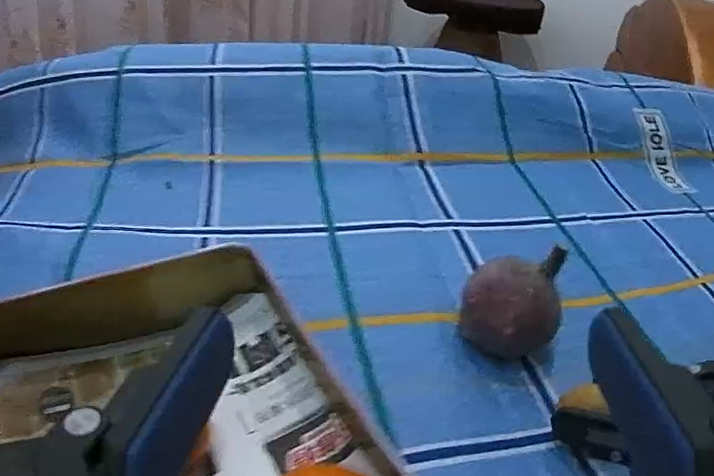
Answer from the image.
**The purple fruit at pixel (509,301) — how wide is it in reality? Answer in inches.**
1.9 in

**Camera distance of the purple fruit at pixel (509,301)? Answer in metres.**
0.225 m

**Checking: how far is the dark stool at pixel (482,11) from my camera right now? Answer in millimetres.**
1986 mm

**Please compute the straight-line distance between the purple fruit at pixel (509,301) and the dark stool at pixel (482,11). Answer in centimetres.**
191.8 cm

